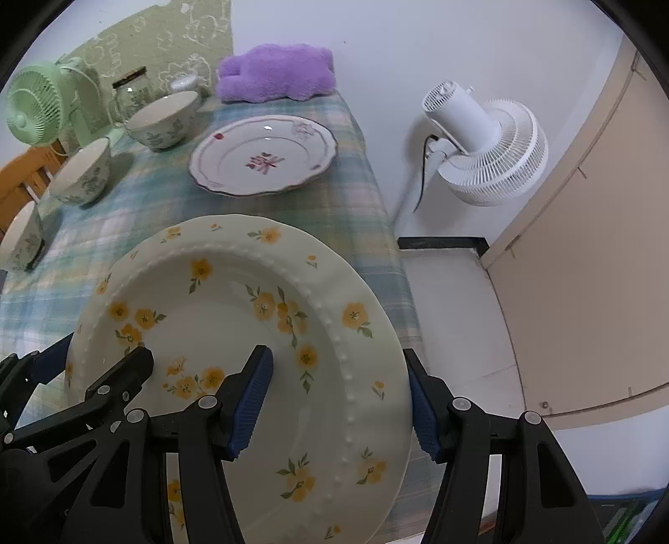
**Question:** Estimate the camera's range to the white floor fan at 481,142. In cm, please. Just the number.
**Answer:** 39.0

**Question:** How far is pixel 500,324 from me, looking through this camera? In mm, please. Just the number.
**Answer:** 1014

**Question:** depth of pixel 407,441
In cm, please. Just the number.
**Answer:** 8.2

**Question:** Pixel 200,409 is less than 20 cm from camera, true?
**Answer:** Yes

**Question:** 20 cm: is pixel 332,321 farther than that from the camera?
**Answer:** No

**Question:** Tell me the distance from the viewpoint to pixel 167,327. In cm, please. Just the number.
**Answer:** 12.5

